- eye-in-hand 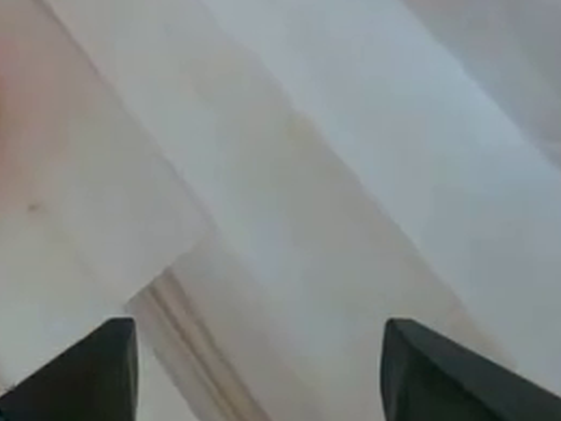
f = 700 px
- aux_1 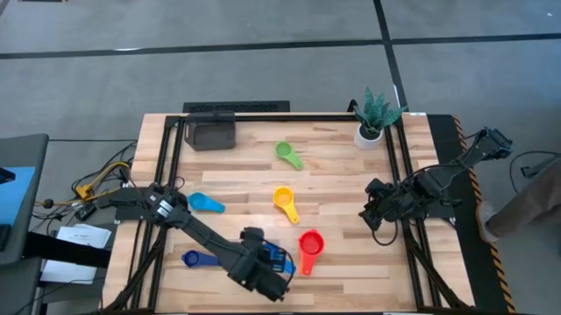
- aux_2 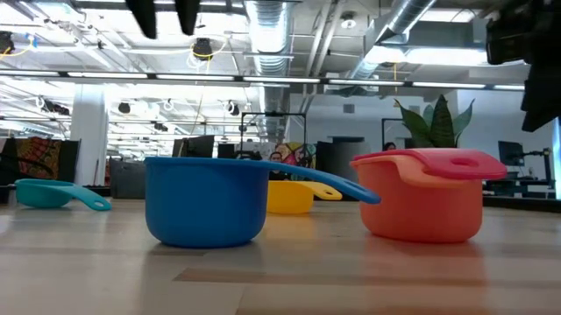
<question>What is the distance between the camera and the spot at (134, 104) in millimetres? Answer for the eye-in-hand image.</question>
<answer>239</answer>
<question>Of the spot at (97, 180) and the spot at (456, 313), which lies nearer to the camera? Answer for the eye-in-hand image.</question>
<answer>spot at (456, 313)</answer>
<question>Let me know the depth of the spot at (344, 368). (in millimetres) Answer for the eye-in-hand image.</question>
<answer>214</answer>
